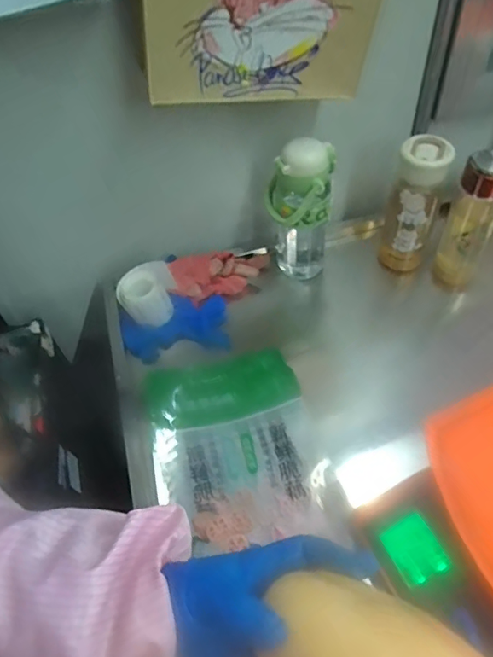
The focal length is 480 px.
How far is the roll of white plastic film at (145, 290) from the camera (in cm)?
74.0
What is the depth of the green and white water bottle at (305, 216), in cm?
73.6
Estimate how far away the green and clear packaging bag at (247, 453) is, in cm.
61.2
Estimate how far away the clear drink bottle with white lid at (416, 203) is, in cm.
72.5
